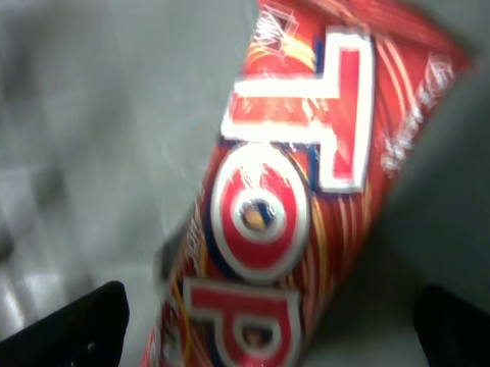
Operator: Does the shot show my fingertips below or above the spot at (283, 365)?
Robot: above
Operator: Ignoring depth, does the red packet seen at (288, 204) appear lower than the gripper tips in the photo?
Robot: no
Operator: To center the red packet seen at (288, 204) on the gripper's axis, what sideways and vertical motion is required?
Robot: right 0.5 cm / up 3.5 cm
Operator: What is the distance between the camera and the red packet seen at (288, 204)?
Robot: about 7.5 cm
